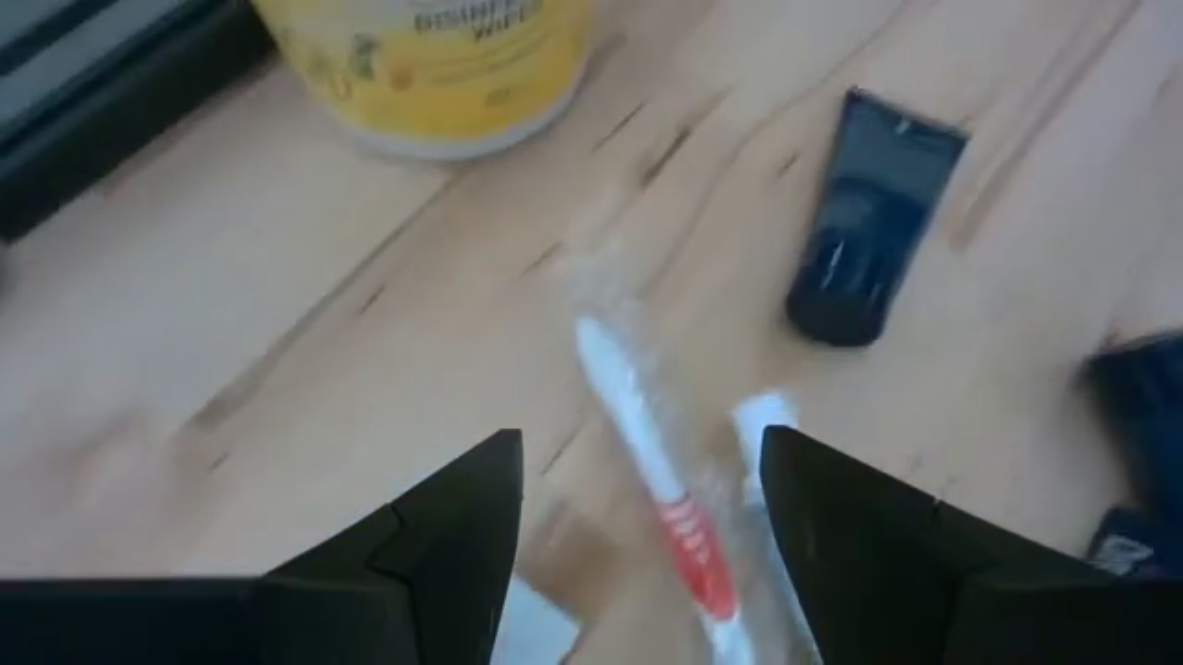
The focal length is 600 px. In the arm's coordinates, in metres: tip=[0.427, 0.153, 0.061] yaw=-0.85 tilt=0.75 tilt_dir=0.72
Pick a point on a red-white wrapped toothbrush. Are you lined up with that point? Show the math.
Red-white wrapped toothbrush: at (636, 453)
Spot straight below the gripper: (632, 498)
Offset right in the image ~ 0.001 m
Offset up in the image ~ 0.014 m
Image right, in the arm's axes = (cos(yaw), sin(yaw)) = (cos(-0.85), sin(-0.85)) = (0.660, -0.751)
Image up, in the arm's axes = (-sin(yaw), cos(yaw)) = (0.751, 0.660)
Move = offset right * image right + offset up * image up = 0.001 * (0.660, -0.751) + 0.014 * (0.751, 0.660) = (0.011, 0.008) m
Goal = tip + move = (0.427, 0.153) + (0.011, 0.008) = (0.438, 0.161) m
Distance to move = sqrt(0.011**2 + 0.008**2) = 0.014 m
Lined up (within 0.02 m)? 0.014 < 0.02, so yes
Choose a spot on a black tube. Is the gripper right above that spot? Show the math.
Black tube: at (871, 268)
Spot straight below the gripper: (632, 498)
Offset right in the image ~ 0.069 m
Offset up in the image ~ 0.060 m
Image right, in the arm's axes = (cos(yaw), sin(yaw)) = (cos(-0.85), sin(-0.85)) = (0.660, -0.751)
Image up, in the arm's axes = (-sin(yaw), cos(yaw)) = (0.751, 0.660)
Move = offset right * image right + offset up * image up = 0.069 * (0.660, -0.751) + 0.060 * (0.751, 0.660) = (0.091, -0.012) m
Goal = tip + move = (0.427, 0.153) + (0.091, -0.012) = (0.518, 0.141) m
Distance to move = sqrt(0.091**2 + (-0.012)**2) = 0.092 m
Lined up (within 0.02 m)? 0.092 >= 0.02, so no
